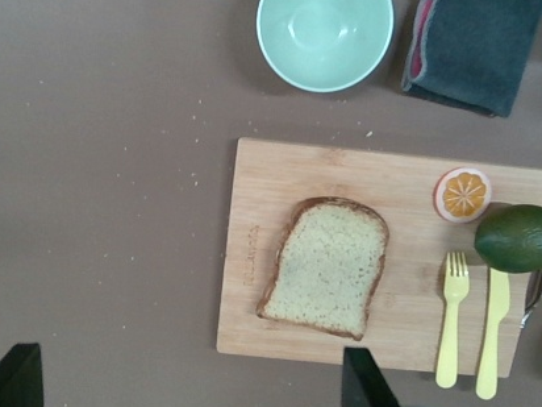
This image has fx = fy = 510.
The end effector points straight at the orange slice after shifting 24.7 cm right and 0.2 cm up.
In gripper coordinates, the offset from the fingertips to the wooden board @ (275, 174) is 5.9 cm right, 1.8 cm up and 35.5 cm forward.
For the fingers to line up with the cutlery @ (457, 279), the hand should shift 24.9 cm right.
The picture puts the cutlery @ (457, 279) at a depth of 52.5 cm.
